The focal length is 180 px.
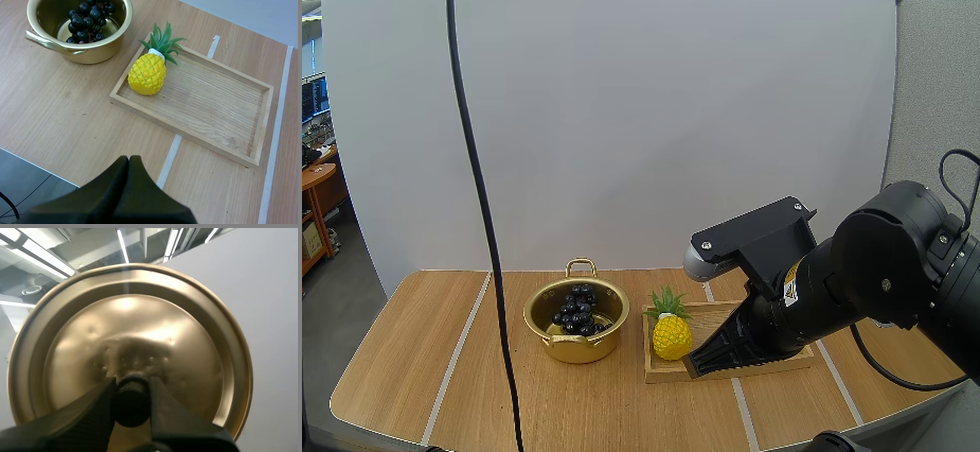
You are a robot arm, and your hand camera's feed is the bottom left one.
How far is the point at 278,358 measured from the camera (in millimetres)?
328

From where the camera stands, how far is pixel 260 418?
34.6 centimetres

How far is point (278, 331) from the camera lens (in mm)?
324

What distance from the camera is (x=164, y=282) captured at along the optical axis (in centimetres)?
11.9

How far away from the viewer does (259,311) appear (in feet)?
1.08
